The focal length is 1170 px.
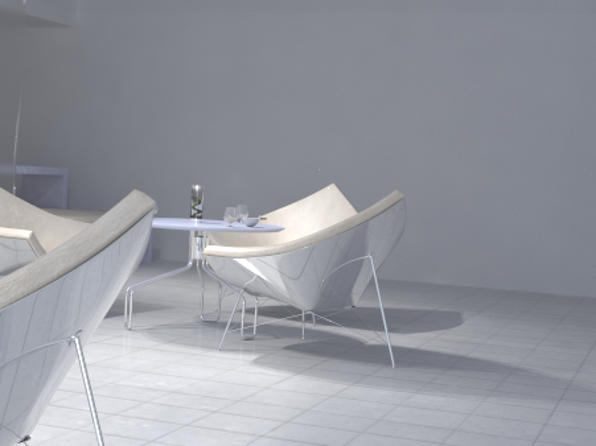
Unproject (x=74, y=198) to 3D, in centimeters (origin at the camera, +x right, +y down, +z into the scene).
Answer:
(-199, -22, 1032)

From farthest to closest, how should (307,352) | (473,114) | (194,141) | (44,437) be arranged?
(194,141) → (473,114) → (307,352) → (44,437)

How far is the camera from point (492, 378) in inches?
196

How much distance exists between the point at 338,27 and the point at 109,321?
14.4ft

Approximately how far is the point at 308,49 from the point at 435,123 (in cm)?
121

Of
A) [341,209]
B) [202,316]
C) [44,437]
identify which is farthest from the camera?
[341,209]

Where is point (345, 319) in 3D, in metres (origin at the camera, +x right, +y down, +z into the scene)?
(0.26, 0.54, 6.62)

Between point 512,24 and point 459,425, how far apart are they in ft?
18.8

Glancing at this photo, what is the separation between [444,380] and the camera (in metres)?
4.82

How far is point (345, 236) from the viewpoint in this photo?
4941 millimetres

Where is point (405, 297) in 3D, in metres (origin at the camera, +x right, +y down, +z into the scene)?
(0.72, 0.51, 8.09)

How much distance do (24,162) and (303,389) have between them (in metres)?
6.66

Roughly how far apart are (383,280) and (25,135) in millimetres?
3556

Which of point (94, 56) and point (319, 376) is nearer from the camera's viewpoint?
point (319, 376)

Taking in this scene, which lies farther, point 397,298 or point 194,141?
point 194,141

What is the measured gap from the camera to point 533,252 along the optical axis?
9.13 metres

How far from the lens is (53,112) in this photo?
408 inches

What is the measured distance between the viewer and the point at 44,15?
973cm

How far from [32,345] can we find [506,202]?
739 centimetres

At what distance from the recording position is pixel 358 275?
17.0 feet

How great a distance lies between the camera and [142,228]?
2.20 metres

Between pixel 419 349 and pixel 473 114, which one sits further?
pixel 473 114

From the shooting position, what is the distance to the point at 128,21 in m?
10.1
